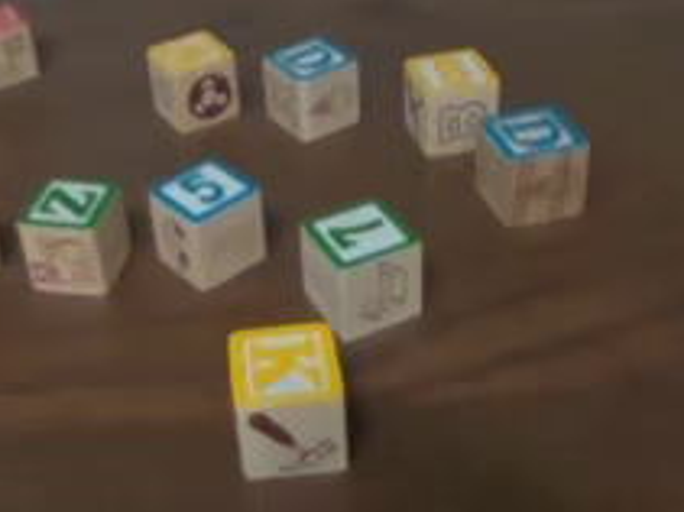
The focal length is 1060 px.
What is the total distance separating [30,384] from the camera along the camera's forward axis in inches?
13.37

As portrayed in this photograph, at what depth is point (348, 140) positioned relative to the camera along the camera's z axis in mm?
449

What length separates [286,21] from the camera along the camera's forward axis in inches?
21.32

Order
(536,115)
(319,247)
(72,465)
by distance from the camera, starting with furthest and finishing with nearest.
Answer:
1. (536,115)
2. (319,247)
3. (72,465)

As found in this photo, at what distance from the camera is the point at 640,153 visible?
43.5 centimetres

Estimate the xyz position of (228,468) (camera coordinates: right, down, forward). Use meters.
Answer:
(-0.034, 0.061, 0.314)

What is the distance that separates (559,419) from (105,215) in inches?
6.30

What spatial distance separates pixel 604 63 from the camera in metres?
0.493

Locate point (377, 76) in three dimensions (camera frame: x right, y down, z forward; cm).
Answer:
(1.5, -8.4, 49.1)

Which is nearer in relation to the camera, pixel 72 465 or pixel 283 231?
pixel 72 465

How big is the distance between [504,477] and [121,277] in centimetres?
15.2

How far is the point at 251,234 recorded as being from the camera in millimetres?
376

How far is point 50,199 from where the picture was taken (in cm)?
36.7

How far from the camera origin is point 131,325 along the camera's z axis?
361mm

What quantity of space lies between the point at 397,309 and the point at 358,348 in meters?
0.018

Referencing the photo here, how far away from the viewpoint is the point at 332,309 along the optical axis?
13.97 inches

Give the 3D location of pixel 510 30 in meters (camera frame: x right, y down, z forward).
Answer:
(0.080, -0.110, 0.522)

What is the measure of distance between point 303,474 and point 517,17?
0.987 feet

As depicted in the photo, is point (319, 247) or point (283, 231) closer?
point (319, 247)

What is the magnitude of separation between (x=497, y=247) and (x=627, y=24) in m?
0.190

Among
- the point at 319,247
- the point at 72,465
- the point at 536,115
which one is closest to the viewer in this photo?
the point at 72,465

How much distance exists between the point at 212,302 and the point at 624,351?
13.3 centimetres
